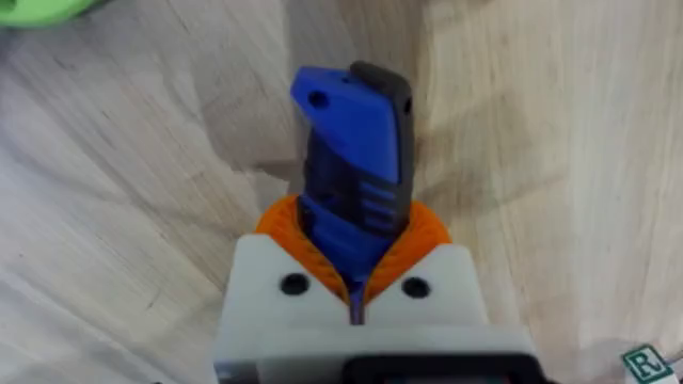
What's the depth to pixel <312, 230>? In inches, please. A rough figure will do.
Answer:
7 inches
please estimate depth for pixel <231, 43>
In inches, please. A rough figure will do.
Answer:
7 inches
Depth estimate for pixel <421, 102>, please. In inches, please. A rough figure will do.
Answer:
8 inches
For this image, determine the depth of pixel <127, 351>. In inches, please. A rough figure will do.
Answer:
11 inches
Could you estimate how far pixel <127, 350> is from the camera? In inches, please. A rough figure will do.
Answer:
11 inches
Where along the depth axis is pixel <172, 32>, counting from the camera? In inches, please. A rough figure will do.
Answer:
6 inches
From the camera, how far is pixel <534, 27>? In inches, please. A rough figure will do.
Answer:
7 inches
